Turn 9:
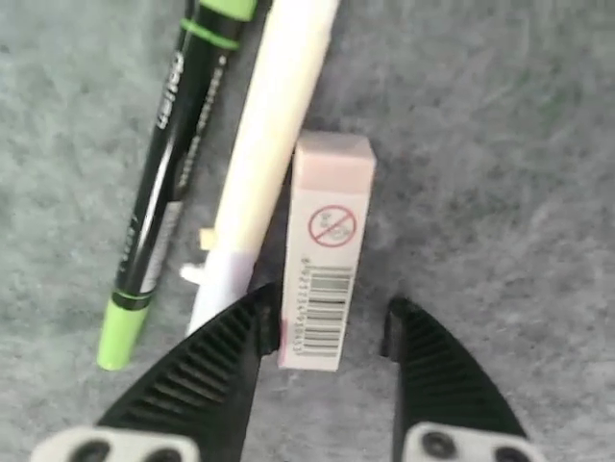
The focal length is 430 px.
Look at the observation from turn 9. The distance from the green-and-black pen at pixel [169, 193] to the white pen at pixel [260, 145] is 2.4 centimeters.
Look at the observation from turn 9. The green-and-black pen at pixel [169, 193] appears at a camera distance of 9.8 centimeters.
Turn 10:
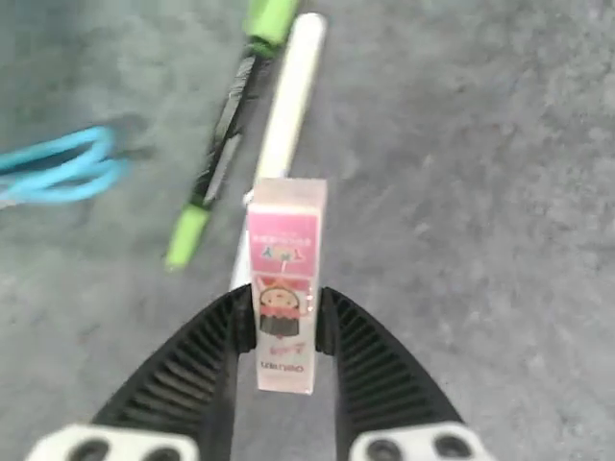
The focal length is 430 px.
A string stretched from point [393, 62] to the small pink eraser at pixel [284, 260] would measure 12.8 centimeters.
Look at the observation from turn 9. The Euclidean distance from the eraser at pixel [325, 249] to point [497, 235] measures 4.6 centimeters.
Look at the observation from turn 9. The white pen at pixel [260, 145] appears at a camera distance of 9.1 centimeters.
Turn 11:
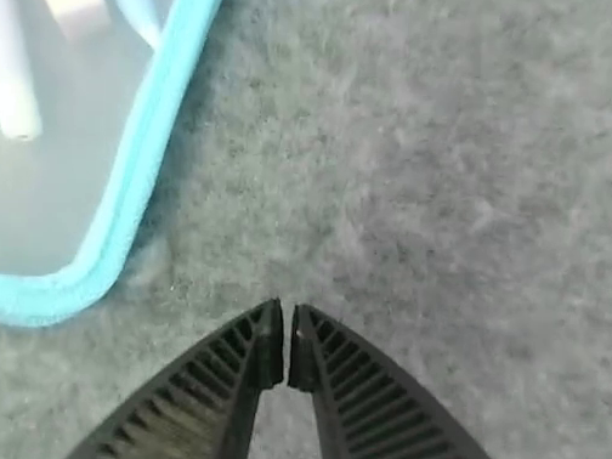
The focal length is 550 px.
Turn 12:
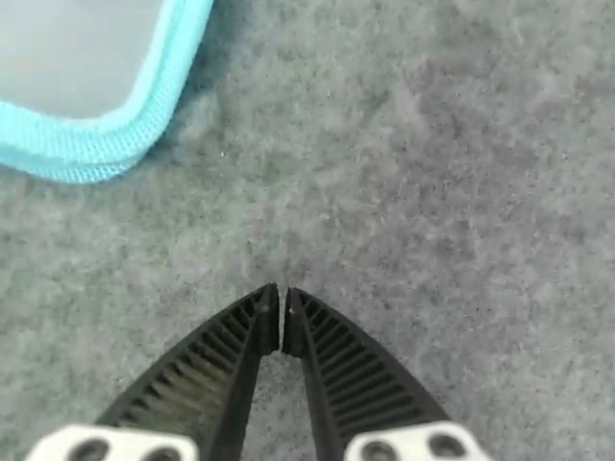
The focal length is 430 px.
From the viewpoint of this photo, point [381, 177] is 14.2 centimeters away.
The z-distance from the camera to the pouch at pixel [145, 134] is 11.7 centimeters.
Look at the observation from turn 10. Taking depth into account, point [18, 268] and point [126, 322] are 5.2 centimeters apart.
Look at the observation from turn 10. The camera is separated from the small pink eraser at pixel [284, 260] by 11.0 centimeters.
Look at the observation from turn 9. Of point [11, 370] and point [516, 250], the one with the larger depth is point [11, 370].
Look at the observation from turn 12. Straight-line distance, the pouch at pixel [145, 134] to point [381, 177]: 7.3 centimeters.
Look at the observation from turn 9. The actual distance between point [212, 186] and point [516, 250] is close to 7.8 centimeters.
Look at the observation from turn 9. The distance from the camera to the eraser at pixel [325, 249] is 9.2 centimeters.
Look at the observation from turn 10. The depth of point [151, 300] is 20.1 centimeters.
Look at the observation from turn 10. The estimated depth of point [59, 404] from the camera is 20.5 centimeters.
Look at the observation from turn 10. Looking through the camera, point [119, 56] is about 18.3 centimeters away.
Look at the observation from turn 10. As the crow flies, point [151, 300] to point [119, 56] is 10.8 centimeters.
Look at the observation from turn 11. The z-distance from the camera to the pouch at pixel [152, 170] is 17.5 centimeters.
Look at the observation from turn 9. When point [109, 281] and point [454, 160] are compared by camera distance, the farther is point [109, 281].
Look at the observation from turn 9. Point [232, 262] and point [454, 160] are 5.8 centimeters apart.
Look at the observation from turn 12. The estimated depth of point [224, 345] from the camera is 10.2 centimeters.
